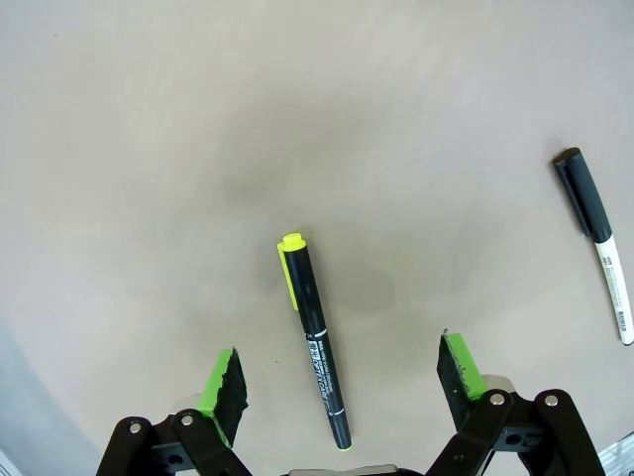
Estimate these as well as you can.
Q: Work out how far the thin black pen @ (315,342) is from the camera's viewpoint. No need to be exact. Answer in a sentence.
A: The distance from the camera to the thin black pen @ (315,342) is 165 mm.
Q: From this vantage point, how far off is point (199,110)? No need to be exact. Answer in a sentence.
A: Relative to the camera, point (199,110) sits at a depth of 149 mm.
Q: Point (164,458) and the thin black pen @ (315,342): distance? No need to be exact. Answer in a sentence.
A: The 3D distance between point (164,458) and the thin black pen @ (315,342) comes to 92 mm.
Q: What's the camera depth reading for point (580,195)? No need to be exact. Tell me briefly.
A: The photo places point (580,195) at a depth of 137 mm.
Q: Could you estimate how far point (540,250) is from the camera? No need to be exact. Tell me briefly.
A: Point (540,250) appears at a camera distance of 154 mm.
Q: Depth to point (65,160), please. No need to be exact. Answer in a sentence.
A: Seen from the camera, point (65,160) lies at a depth of 161 mm.
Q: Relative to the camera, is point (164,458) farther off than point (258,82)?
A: no
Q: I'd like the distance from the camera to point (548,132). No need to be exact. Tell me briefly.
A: In camera coordinates, point (548,132) has a depth of 137 mm.
